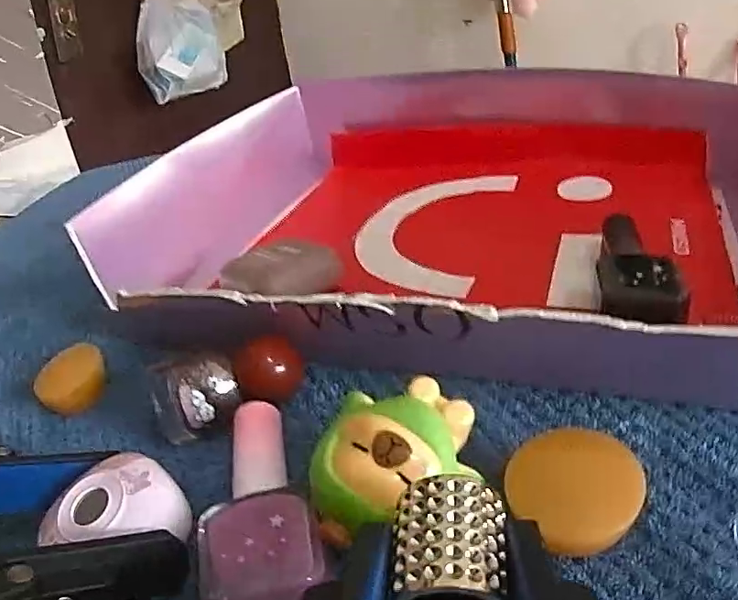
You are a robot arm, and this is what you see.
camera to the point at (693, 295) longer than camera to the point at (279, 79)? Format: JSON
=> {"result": false}
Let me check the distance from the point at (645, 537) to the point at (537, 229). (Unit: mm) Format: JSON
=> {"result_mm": 186}
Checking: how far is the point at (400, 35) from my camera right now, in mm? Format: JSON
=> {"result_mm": 1386}
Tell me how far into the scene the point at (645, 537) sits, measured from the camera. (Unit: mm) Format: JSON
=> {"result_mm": 128}
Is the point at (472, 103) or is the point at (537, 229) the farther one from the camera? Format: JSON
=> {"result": "point at (472, 103)"}
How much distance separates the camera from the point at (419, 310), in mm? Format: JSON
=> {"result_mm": 174}
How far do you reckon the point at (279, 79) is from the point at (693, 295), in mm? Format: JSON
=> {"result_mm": 1496}
